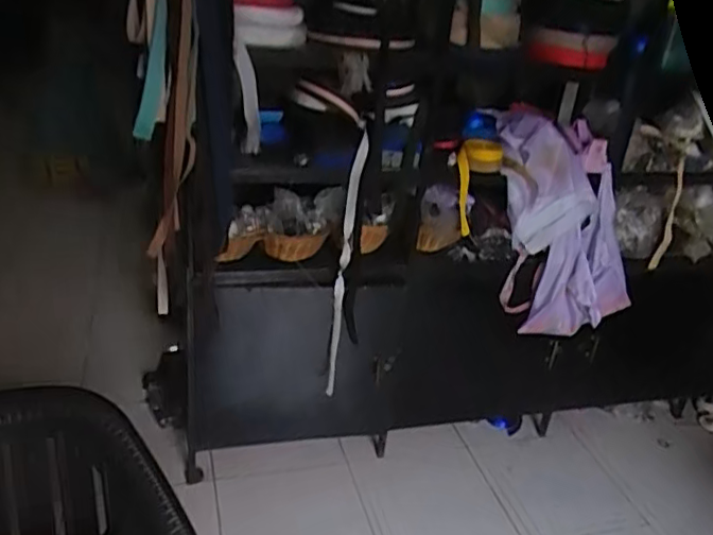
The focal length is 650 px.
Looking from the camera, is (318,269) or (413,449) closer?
(318,269)

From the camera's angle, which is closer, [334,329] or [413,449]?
[334,329]

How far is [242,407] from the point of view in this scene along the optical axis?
1790 millimetres

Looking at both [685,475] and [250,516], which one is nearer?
[250,516]

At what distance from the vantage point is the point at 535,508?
1.844 metres

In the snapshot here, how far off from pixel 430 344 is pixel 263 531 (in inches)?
27.11

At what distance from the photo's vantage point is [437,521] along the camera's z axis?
1735mm

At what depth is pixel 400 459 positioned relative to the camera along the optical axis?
1907 mm

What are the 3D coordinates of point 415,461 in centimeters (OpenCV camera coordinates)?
(17.2, 56.5, 190.3)

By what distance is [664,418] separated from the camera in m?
2.196

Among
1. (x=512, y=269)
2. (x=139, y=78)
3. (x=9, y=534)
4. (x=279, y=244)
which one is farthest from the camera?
(x=512, y=269)

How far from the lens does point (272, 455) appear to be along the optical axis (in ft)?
6.028

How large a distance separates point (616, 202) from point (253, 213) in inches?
37.82

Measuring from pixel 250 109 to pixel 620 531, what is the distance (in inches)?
58.32

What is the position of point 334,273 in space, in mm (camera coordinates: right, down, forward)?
(-53, 14, 1603)

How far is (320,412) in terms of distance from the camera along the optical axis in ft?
5.971

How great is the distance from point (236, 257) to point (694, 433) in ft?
5.380

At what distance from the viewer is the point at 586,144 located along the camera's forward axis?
166.3cm

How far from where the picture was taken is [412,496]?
1.804m

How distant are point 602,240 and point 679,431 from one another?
2.859 ft

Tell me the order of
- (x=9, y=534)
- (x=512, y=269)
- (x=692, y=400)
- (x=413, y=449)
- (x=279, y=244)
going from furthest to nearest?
(x=692, y=400), (x=413, y=449), (x=512, y=269), (x=279, y=244), (x=9, y=534)

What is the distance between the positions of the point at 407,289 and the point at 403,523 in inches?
24.59

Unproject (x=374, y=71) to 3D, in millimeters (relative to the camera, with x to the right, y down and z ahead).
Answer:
(37, -415, 1383)
